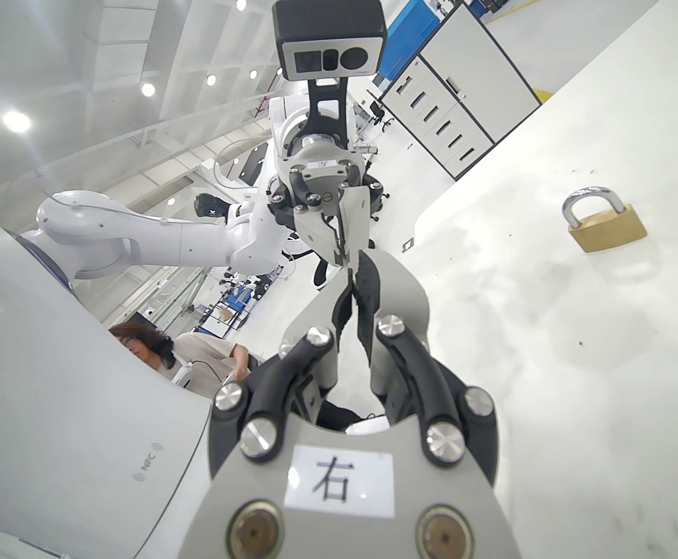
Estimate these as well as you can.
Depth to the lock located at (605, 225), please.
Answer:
Looks like 18.8 centimetres.
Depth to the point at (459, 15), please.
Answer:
Looks like 142.1 centimetres.
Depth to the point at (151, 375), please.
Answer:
Looks like 33.9 centimetres.
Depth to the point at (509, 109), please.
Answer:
Looks like 169.6 centimetres.
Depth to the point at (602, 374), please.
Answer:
Looks like 15.7 centimetres.
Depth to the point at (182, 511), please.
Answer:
Looks like 24.1 centimetres.
